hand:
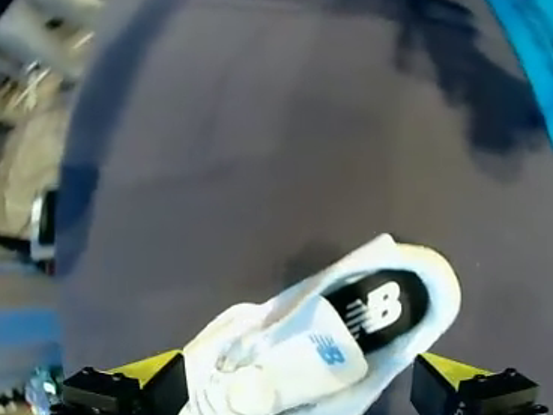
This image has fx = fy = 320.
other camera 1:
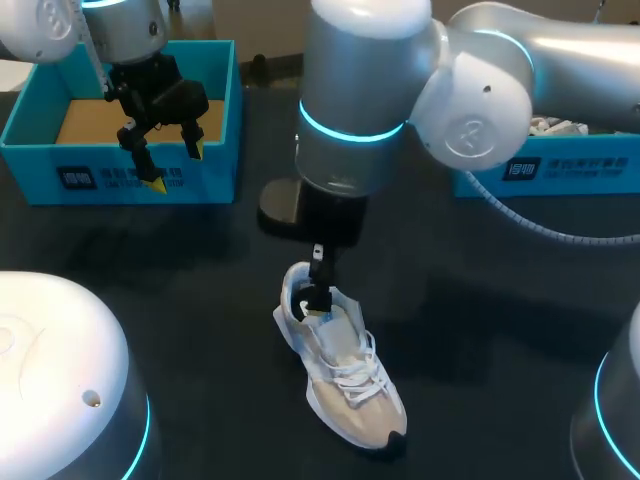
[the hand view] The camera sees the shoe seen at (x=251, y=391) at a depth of 19 centimetres.
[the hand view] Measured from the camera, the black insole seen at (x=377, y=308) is 23 centimetres away.
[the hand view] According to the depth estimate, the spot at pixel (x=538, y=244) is 26 centimetres from the camera.
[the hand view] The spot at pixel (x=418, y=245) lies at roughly 28 centimetres from the camera.
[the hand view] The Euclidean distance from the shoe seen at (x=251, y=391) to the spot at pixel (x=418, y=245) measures 20 centimetres.
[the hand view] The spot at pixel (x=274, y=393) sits 19 centimetres from the camera.
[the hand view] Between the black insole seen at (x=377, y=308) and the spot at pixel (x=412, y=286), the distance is 3 centimetres.
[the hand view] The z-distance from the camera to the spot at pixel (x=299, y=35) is 35 centimetres.
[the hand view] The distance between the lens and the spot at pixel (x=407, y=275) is 24 centimetres.
